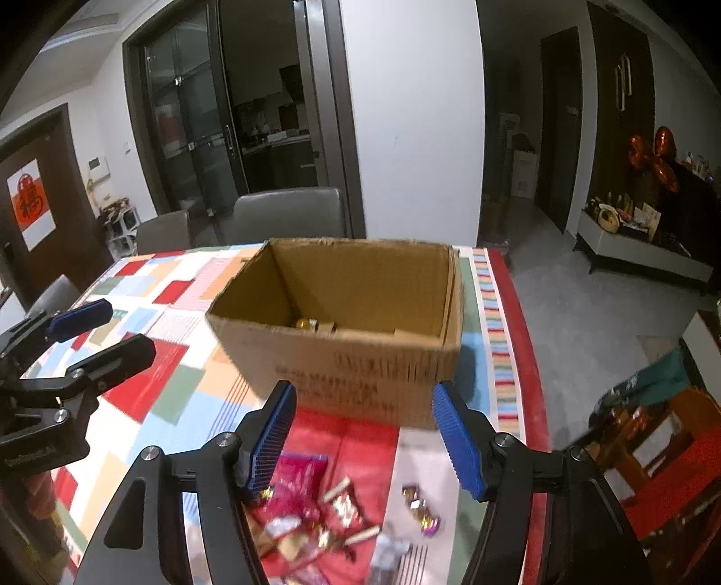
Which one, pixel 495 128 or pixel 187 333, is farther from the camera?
pixel 495 128

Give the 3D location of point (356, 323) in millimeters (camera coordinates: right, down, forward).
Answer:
(-11, 19, 396)

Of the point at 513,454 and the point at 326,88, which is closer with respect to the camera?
the point at 513,454

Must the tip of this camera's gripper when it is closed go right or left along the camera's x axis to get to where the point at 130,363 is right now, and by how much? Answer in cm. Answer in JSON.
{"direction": "left", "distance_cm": 11.5}

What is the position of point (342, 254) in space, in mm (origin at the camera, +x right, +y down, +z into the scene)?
(-26, -66, 321)

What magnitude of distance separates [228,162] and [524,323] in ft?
5.66

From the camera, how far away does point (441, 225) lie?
1329 mm

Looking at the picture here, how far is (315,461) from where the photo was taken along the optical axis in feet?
0.86

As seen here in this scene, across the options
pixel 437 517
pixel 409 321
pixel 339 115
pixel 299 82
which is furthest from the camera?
pixel 299 82

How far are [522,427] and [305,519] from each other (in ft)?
0.85

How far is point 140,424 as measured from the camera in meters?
0.30

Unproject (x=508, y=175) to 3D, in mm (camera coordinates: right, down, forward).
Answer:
(1723, -1617, 2738)

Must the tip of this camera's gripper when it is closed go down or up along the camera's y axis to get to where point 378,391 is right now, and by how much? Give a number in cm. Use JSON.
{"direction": "down", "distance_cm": 3.5}

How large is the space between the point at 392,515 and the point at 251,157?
3.55 metres

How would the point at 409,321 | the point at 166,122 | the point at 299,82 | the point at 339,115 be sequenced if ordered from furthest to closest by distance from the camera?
1. the point at 299,82
2. the point at 166,122
3. the point at 339,115
4. the point at 409,321

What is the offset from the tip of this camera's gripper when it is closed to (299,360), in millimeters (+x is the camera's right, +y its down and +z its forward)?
(-57, 7, 103)

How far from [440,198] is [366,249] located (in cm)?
110.3

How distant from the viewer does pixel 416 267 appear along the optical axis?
30.9 cm

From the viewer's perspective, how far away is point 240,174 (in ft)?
4.59

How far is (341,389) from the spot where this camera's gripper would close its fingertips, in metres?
0.13

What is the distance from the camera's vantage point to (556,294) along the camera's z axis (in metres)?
1.48

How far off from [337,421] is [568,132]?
9.646 feet

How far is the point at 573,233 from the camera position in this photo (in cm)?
187.3

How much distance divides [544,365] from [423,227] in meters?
0.92

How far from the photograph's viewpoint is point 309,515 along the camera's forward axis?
0.691 feet

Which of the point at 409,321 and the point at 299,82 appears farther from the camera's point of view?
the point at 299,82

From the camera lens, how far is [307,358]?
0.744 feet
